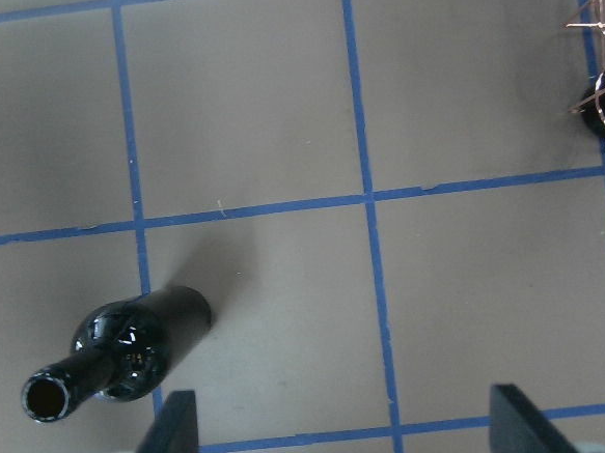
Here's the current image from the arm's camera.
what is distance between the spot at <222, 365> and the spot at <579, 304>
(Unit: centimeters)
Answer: 36.8 cm
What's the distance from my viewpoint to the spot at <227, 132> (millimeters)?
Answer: 500 mm
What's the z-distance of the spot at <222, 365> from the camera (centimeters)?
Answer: 49.9 cm
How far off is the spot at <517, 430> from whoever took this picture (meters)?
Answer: 0.127 m
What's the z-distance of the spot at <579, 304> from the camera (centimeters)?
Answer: 48.2 cm
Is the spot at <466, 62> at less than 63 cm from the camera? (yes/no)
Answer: yes
